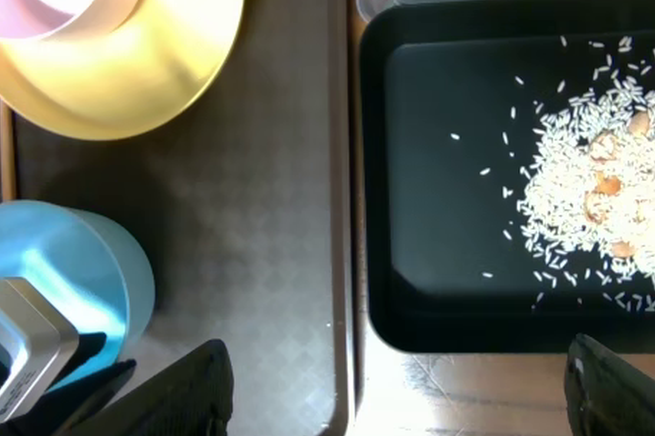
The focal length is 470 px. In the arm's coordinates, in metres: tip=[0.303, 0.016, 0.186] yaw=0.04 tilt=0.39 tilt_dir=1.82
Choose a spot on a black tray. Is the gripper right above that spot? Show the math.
Black tray: pixel (443, 50)
Going straight down, the gripper lands at: (417, 249)
Offset right in the picture: about 0.014 m
Offset up in the picture: about 0.120 m
Picture right, in the arm's axes = (cos(yaw), sin(yaw)) = (cos(0.04), sin(0.04)) = (0.999, 0.040)
Picture up, in the arm's axes = (-sin(yaw), cos(yaw)) = (-0.040, 0.999)
Move = offset right * picture right + offset up * picture up = 0.014 * (0.999, 0.040) + 0.120 * (-0.040, 0.999) = (0.009, 0.120) m
Target = tip + move = (0.303, 0.016) + (0.009, 0.120) = (0.312, 0.136) m
Distance to move = sqrt(0.009^2 + 0.120^2) = 0.120 m
Lined up (within 0.02 m)? 0.120 >= 0.02, so no
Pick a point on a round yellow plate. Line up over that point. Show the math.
Round yellow plate: pixel (101, 88)
Going straight down, the gripper lands at: (417, 249)
Offset right in the picture: about -0.204 m
Offset up in the picture: about 0.100 m
Picture right, in the arm's axes = (cos(yaw), sin(yaw)) = (cos(0.04), sin(0.04)) = (0.999, 0.040)
Picture up, in the arm's axes = (-sin(yaw), cos(yaw)) = (-0.040, 0.999)
Move = offset right * picture right + offset up * picture up = -0.204 * (0.999, 0.040) + 0.100 * (-0.040, 0.999) = (-0.208, 0.092) m
Target = tip + move = (0.303, 0.016) + (-0.208, 0.092) = (0.095, 0.108) m
Distance to move = sqrt((-0.208)^2 + 0.092^2) = 0.227 m
Already lined up (within 0.02 m)? 0.227 >= 0.02, so no
